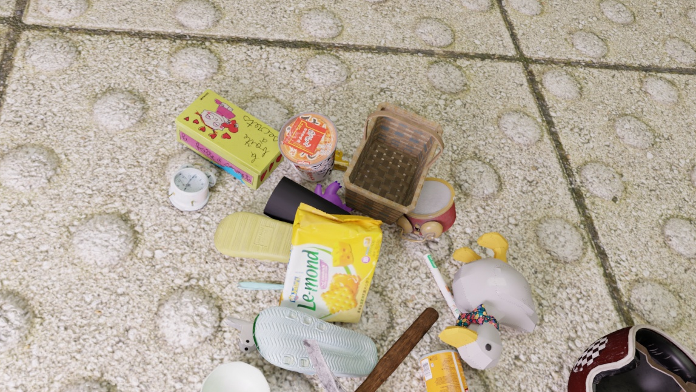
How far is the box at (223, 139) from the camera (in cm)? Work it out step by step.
Edge pixels: (185, 109), (276, 168)
Real size across the line of sight ~ 23.5 cm
Size in the image = sqrt((276 - 185)**2 + (168 - 109)**2) = 108 px
Focal length ~ 560 px
Depth = focal length * real size / size in the image = 560 * 23.5 / 108 = 121.9 cm
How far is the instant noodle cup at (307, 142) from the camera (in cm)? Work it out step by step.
Edge pixels: (308, 112), (308, 180)
Real size across the line of sight ~ 14.7 cm
Size in the image = 180 - 112 = 68 px
Depth = focal length * real size / size in the image = 560 * 14.7 / 68 = 121.1 cm
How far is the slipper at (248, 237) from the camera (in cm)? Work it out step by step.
Edge pixels: (214, 233), (291, 242)
Real size across the line of sight ~ 15.1 cm
Size in the image = sqrt((291 - 214)**2 + (242 - 233)**2) = 78 px
Depth = focal length * real size / size in the image = 560 * 15.1 / 78 = 108.4 cm
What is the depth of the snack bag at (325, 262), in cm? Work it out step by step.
Edge pixels: (348, 214), (325, 321)
Real size across the line of sight ~ 19.8 cm
Size in the image = sqrt((348 - 325)**2 + (321 - 214)**2) = 109 px
Depth = focal length * real size / size in the image = 560 * 19.8 / 109 = 101.7 cm
